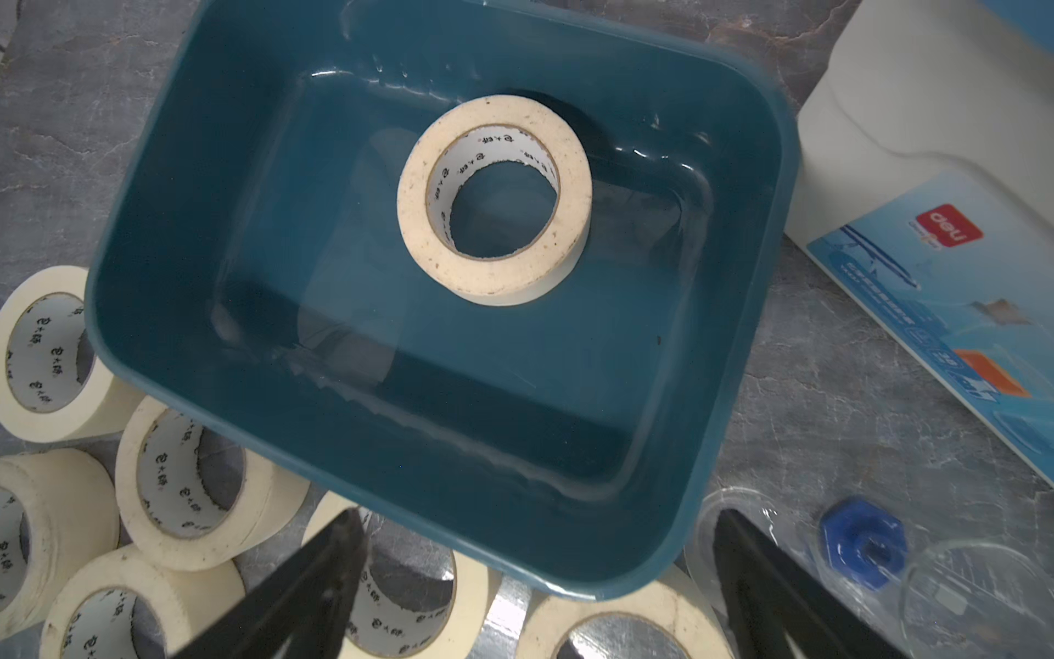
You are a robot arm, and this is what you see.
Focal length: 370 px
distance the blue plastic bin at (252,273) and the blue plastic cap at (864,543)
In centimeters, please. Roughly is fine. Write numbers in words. forty-three centimetres
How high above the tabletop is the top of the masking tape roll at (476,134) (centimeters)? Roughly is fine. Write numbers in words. five centimetres
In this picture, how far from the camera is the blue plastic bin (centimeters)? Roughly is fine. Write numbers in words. twenty-eight centimetres
